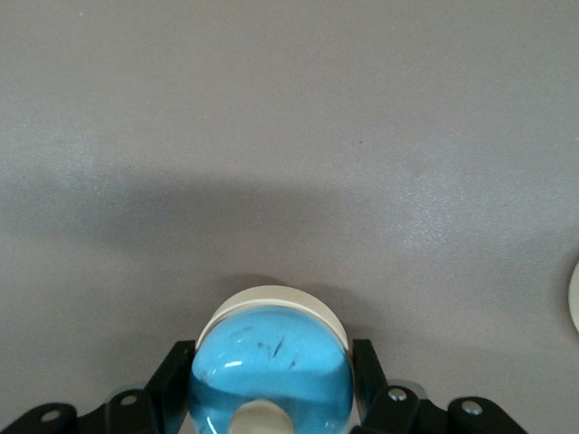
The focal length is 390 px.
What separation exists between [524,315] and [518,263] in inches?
0.93

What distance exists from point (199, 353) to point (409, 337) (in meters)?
0.095

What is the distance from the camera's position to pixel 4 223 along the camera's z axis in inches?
7.20

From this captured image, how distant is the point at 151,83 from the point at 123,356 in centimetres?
12.7

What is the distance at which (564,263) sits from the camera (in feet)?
0.556

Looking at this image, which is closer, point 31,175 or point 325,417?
point 325,417

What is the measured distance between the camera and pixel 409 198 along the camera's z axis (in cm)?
17.3

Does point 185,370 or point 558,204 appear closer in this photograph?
point 185,370

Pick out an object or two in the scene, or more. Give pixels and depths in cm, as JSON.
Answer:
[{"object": "blue bell", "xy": [271, 379], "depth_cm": 12.2}]

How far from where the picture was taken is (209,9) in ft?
0.580

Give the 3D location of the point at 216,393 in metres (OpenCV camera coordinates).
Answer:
(-0.024, 0.057, 0.125)

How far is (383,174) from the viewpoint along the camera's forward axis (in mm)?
173

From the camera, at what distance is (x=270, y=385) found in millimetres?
121

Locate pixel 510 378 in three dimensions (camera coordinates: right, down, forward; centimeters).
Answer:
(10.1, 7.4, 17.1)

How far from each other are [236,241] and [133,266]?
0.163ft

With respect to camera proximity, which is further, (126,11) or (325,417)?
(126,11)

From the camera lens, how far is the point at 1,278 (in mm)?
183

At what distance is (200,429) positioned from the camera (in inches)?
5.08
